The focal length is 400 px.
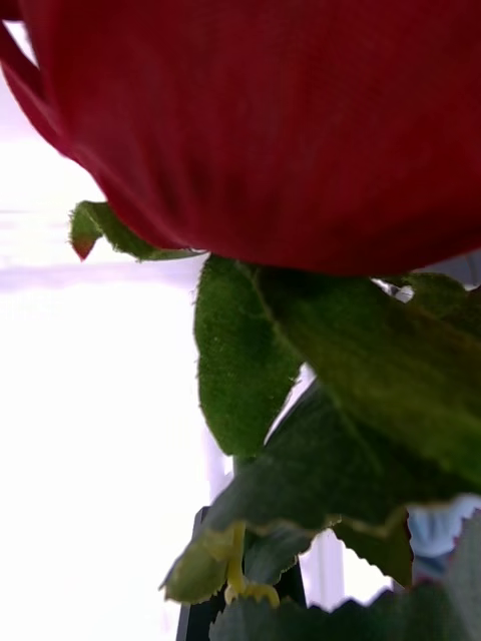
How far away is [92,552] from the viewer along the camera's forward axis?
0.259 m

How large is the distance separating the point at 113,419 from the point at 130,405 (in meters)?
0.014

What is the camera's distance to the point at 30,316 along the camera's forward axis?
233 millimetres

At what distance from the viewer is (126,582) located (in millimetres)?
270

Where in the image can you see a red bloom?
(252, 120)

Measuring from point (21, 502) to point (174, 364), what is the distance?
126 millimetres

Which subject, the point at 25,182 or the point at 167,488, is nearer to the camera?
the point at 25,182

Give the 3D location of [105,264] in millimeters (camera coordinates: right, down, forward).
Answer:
(-83, -37, 252)

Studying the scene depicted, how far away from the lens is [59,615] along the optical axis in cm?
25.2

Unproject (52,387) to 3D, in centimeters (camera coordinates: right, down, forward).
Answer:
(-11.2, 4.0, 24.1)

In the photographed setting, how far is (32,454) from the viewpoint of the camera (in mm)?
238

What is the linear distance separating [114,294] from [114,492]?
13.2 cm

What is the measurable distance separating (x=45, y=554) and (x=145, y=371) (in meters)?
0.129

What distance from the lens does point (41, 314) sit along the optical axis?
0.774ft

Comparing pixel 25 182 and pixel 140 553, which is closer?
pixel 25 182

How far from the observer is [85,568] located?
257mm

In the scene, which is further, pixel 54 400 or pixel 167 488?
pixel 167 488

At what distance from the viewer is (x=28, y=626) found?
0.244 metres
